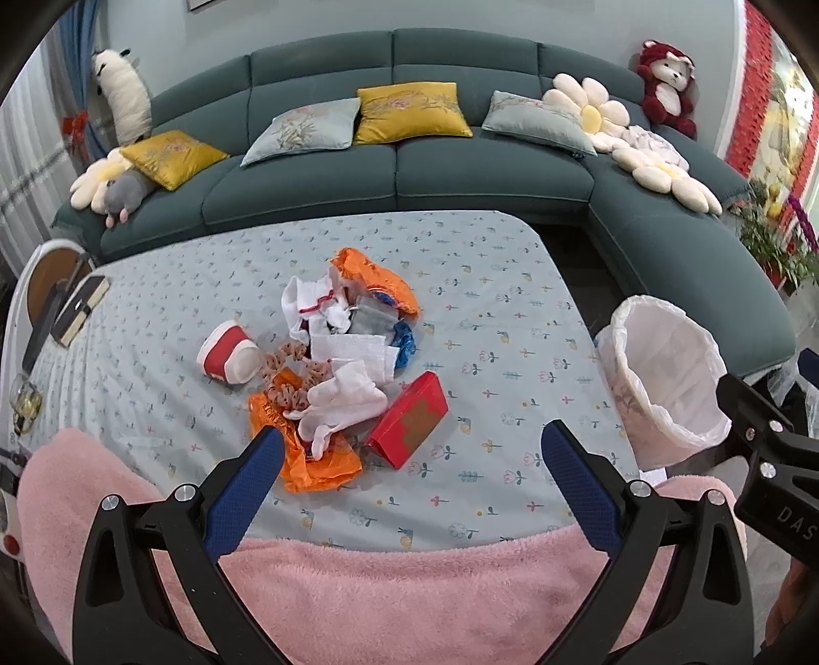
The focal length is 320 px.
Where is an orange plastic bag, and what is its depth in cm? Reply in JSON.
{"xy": [353, 266], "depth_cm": 34.3}
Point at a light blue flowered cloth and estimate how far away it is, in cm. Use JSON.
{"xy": [501, 333], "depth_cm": 40.7}
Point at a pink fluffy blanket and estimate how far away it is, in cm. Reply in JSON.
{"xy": [527, 582], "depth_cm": 20.7}
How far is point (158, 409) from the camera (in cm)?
33.3
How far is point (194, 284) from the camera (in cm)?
49.6
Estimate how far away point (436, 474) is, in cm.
29.5
